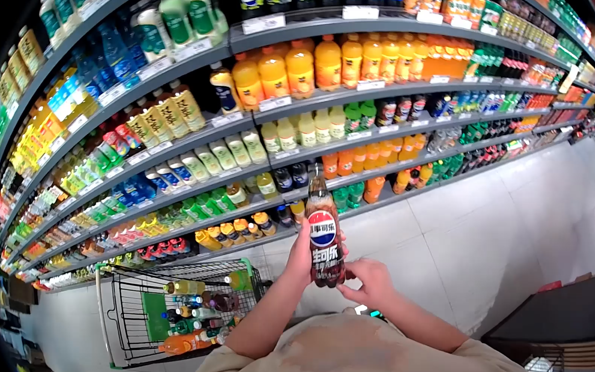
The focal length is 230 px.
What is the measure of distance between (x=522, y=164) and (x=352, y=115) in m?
2.317

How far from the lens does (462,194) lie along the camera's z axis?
4.874 feet

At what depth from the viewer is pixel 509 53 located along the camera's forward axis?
0.588 metres

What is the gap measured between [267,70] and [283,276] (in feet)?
1.834

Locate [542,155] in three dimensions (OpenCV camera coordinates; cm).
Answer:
(298.6, -47.7, 158.2)

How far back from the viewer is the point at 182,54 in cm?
46.3

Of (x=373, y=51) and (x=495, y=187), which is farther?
(x=495, y=187)

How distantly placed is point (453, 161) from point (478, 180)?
1.488ft

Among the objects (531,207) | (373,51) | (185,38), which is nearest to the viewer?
(185,38)

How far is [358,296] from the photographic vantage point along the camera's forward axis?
0.393 metres

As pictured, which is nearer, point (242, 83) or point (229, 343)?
point (229, 343)

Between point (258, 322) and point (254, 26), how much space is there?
65.3 cm

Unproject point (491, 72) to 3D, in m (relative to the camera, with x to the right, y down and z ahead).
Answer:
(0.884, -0.574, 0.698)

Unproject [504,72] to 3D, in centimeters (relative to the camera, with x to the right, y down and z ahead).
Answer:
(98.0, -59.8, 67.7)

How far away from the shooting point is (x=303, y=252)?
0.412 m

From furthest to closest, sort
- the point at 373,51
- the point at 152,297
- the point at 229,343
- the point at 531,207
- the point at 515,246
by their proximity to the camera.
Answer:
1. the point at 531,207
2. the point at 515,246
3. the point at 152,297
4. the point at 373,51
5. the point at 229,343

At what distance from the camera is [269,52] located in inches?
22.31

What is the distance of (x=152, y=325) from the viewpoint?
2.731 feet

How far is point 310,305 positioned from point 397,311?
44.58 inches

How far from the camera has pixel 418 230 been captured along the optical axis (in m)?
1.532

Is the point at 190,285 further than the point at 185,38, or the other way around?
the point at 190,285

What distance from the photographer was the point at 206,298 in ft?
3.159

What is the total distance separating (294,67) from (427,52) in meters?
0.483
